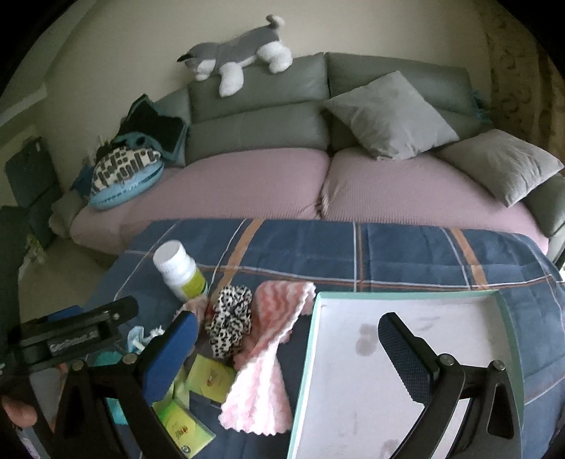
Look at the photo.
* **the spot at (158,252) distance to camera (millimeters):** 282
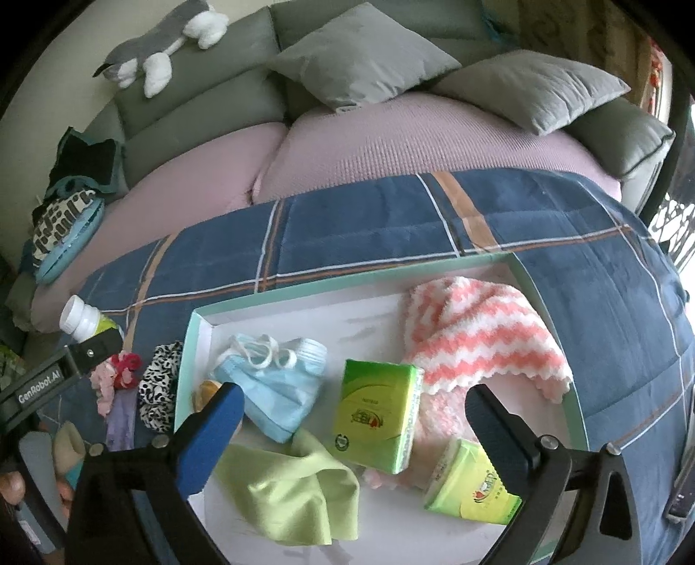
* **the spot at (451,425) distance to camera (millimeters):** 147
